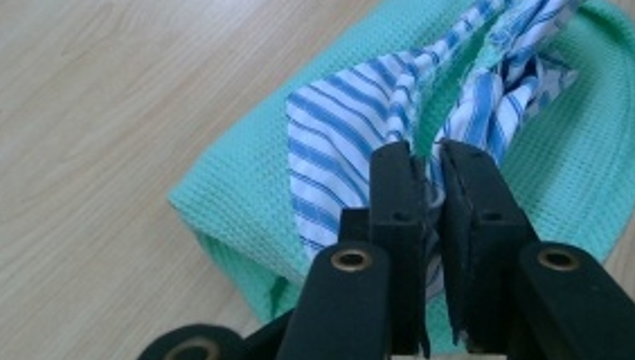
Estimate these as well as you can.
Is the spot at (600, 66) in excess of 30 cm from the lens?
Answer:
no
In this picture, how far from the camera is the mint green waffle-textured cloth @ (595, 145)?
Answer:
17.2 cm
Which one is more distant from the lens: the spot at (118, 356) or the spot at (311, 16)?
Answer:
the spot at (311, 16)
Depth reading at the spot at (611, 95)?
Answer:
17.7 cm
Work out how far the spot at (473, 52) is from the camera's viewpoint.
Answer:
15.2 cm
What's the distance from my viewpoint to the spot at (514, 140)?
Answer:
17.9 cm
Is the spot at (291, 345) less than 10 cm from the camera?
Answer:
yes
